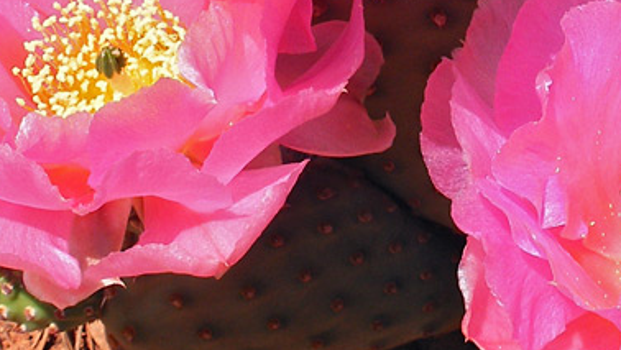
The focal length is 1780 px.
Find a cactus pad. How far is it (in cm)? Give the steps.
Pixel: (303, 286)
Edges: (114, 337), (459, 240)
Span in pixels = sqrt((459 - 114)^2 + (337 - 240)^2) = 358 px
Physical span ≈ 5.0 cm
Depth = focal length * physical span / span in pixels = 1780 * 5.0 / 358 = 24.9 cm
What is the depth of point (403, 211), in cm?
25.5
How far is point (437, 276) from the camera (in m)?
0.25
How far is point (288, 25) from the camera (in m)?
0.20
